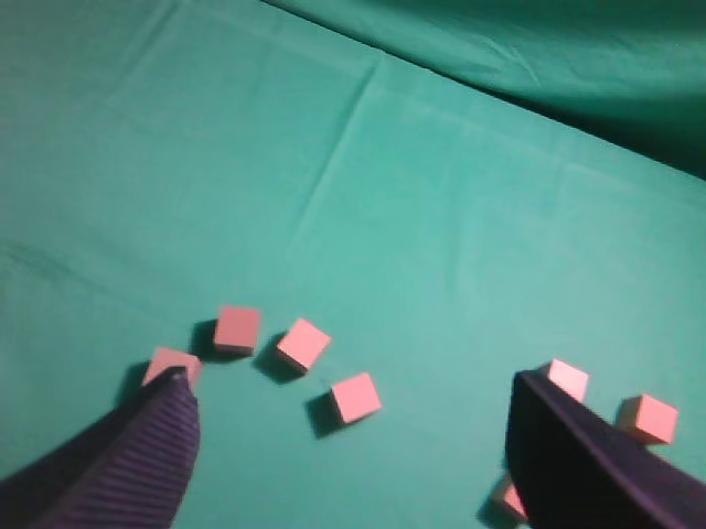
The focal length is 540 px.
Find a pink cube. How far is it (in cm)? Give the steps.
Location: (356, 397)
Edges: (347, 378), (363, 417)
Size in the image = sqrt((363 - 347)^2 + (417 - 378)^2) = 42 px
Real size: about 3.0 cm
Depth = focal length * real size / size in the image = 540 * 3.0 / 42 = 38.6 cm
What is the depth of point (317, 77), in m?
0.56
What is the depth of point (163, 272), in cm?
45.6
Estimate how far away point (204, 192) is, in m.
0.49
